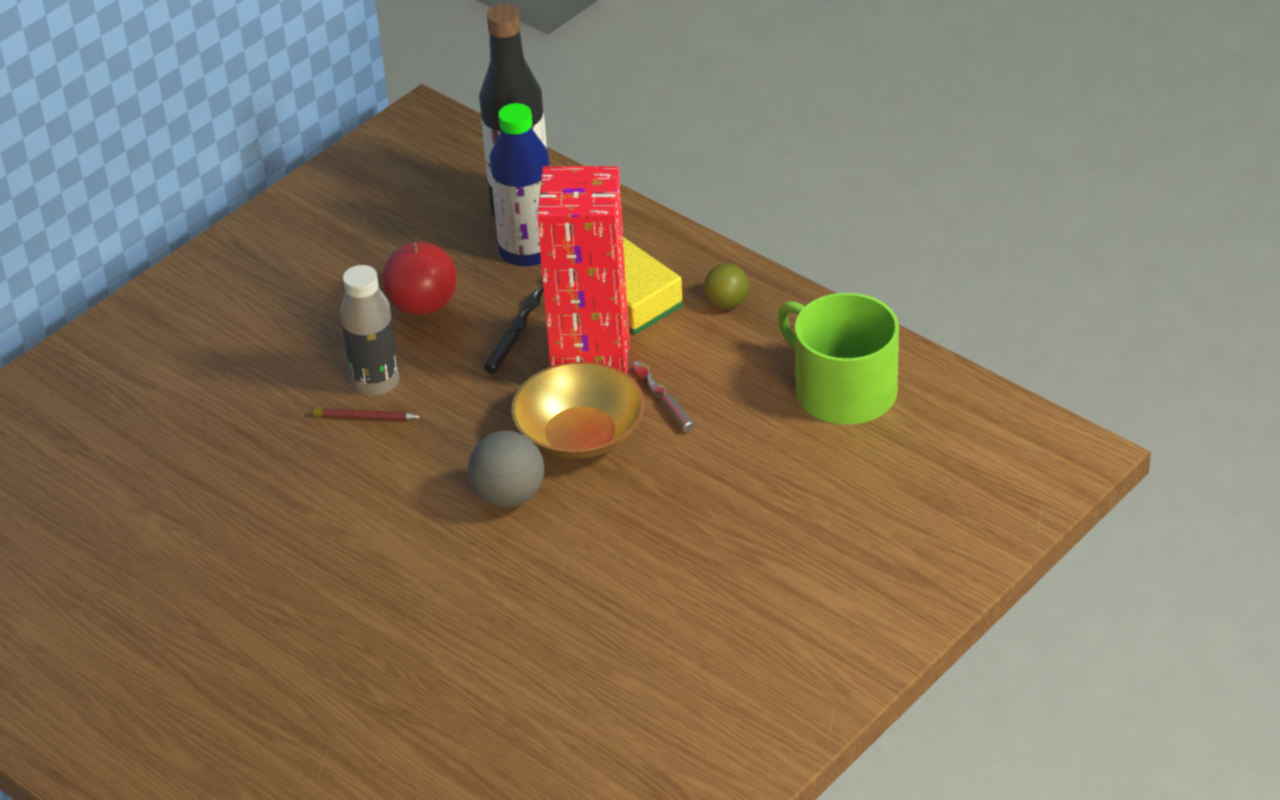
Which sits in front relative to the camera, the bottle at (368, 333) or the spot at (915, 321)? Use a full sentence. Of the spot at (915, 321) and the bottle at (368, 333), the one nearer the lens is the bottle at (368, 333).
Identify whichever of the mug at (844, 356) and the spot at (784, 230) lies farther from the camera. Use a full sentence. From the camera's viewpoint, the farther of the mug at (844, 356) and the spot at (784, 230) is the spot at (784, 230).
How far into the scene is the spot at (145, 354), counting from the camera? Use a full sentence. The distance between the lens and the spot at (145, 354) is 8.6 ft.
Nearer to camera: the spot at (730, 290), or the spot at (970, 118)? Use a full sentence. Of the spot at (730, 290) and the spot at (970, 118), the lower depth value goes to the spot at (730, 290).
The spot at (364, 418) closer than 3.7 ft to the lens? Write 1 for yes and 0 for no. 0
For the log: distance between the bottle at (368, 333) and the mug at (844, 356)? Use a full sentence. From the bottle at (368, 333) to the mug at (844, 356) it is 1.4 ft.
